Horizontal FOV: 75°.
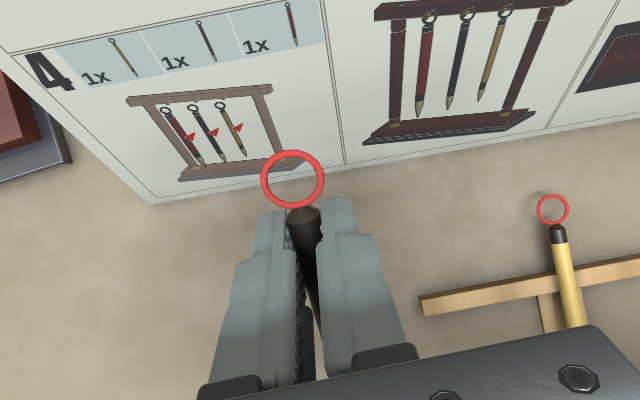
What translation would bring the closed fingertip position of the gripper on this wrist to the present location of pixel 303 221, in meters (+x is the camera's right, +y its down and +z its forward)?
(-0.002, -0.007, -0.020)

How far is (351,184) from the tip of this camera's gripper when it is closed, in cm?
14.6

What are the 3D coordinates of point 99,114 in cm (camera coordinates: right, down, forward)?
(-11.3, -4.4, 21.3)

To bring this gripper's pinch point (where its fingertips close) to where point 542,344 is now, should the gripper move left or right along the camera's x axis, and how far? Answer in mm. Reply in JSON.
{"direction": "right", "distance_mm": 36}

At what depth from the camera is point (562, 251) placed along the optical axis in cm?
26.8

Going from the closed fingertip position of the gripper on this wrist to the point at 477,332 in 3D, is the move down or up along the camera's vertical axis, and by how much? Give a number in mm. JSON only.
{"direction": "down", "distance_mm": 80}

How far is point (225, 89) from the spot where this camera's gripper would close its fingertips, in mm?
99

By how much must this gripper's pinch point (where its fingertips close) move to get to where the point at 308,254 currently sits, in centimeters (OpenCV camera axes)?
(-0.1, 0.5, -1.5)

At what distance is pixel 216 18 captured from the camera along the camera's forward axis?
0.173m

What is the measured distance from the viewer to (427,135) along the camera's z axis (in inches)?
10.44

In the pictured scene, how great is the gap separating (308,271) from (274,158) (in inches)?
1.60

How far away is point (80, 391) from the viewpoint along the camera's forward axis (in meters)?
0.311

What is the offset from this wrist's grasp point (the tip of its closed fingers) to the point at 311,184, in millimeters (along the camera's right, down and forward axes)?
(-3, -25, 143)

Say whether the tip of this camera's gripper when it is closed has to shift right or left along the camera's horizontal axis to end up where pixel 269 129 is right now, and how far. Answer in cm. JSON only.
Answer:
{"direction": "left", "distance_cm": 2.6}

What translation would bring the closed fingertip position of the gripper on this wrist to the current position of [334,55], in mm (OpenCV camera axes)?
(10, -83, 45)

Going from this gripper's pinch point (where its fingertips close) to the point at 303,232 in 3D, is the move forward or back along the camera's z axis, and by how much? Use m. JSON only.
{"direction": "back", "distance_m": 0.019}

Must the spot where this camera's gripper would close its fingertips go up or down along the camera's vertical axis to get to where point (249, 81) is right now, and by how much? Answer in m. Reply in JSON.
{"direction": "up", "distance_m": 0.072}

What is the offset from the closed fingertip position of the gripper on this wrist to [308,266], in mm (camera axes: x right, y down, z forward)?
(-1, 9, -13)
